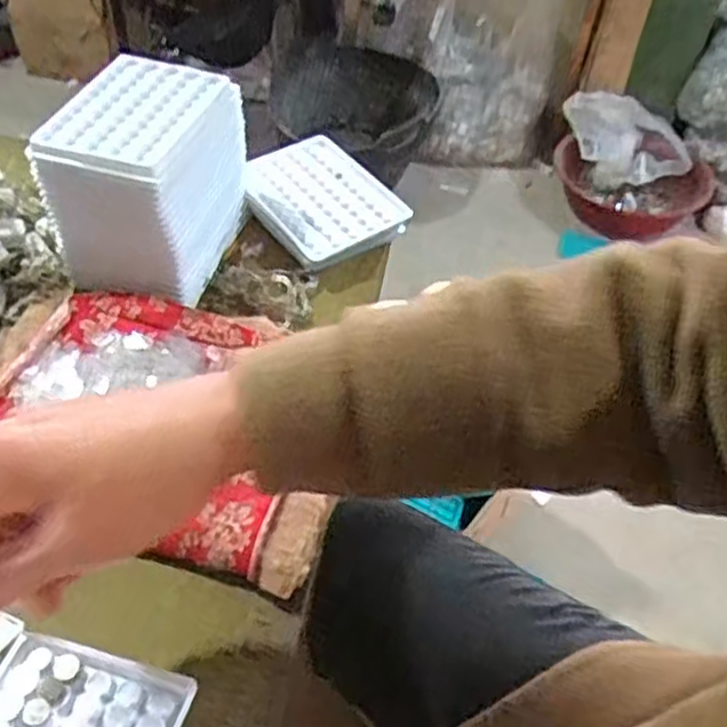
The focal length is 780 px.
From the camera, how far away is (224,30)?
167.1 centimetres

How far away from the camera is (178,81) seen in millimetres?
542

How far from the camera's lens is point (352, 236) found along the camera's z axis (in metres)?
0.59

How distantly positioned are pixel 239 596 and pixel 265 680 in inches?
2.01

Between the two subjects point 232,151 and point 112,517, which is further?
point 232,151

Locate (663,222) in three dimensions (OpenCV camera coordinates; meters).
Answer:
(0.693, -0.326, 1.802)

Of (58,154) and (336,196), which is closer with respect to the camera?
(58,154)

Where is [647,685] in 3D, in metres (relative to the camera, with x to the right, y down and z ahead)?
(0.163, 0.185, 0.449)

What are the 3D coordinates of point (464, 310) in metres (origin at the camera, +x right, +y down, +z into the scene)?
(0.039, -0.020, 0.298)

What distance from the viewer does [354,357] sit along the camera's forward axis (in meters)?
0.29

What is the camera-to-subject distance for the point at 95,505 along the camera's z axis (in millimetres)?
281

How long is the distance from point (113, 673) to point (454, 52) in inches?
70.09

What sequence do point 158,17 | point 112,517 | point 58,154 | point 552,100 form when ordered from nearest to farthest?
1. point 112,517
2. point 58,154
3. point 158,17
4. point 552,100

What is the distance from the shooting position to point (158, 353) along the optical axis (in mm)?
495

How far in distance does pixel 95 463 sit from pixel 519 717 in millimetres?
299

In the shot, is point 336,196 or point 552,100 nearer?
point 336,196

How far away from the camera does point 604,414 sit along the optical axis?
29.9cm

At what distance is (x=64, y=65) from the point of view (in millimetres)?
2063

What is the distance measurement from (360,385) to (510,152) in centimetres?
183.6

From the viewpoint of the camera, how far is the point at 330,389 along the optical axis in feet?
0.93

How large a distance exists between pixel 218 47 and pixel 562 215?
87.1 cm

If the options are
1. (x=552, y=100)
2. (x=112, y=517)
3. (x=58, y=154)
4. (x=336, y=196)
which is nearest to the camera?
(x=112, y=517)

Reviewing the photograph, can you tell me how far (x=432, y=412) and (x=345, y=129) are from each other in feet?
5.77
